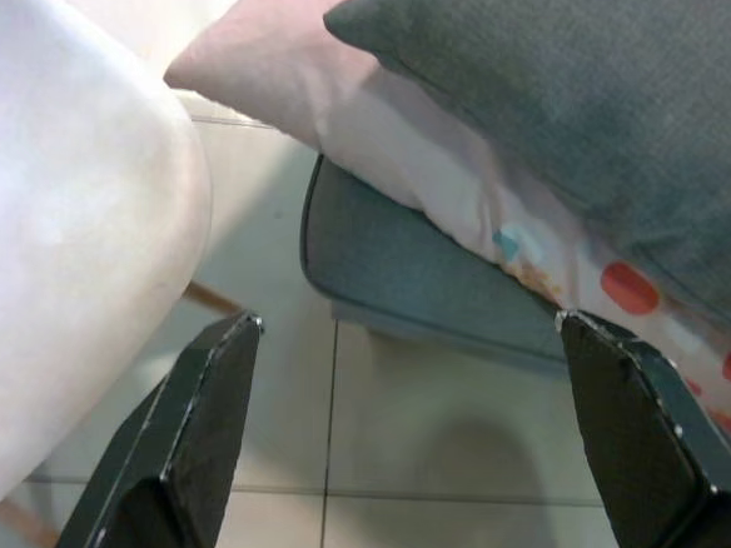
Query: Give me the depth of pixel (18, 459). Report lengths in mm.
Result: ~323 mm
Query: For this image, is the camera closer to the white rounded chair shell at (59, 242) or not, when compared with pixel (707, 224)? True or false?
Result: false
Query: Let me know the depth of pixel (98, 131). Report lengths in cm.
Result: ~41.1 cm
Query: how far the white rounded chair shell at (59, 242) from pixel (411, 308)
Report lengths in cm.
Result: ~26.7 cm
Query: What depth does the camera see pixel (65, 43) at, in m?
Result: ~0.428 m
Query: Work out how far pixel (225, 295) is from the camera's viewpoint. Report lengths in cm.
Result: ~81.3 cm
